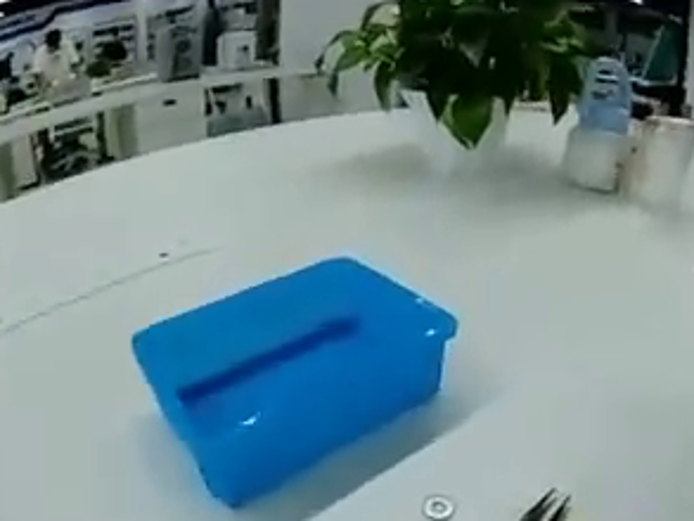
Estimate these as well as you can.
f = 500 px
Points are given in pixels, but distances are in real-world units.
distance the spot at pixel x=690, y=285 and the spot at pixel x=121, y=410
About 53.2cm.
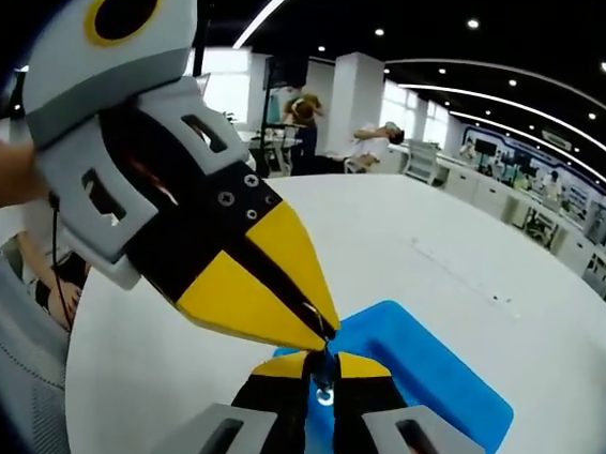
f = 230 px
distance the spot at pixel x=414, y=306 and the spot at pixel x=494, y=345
About 13.2cm.
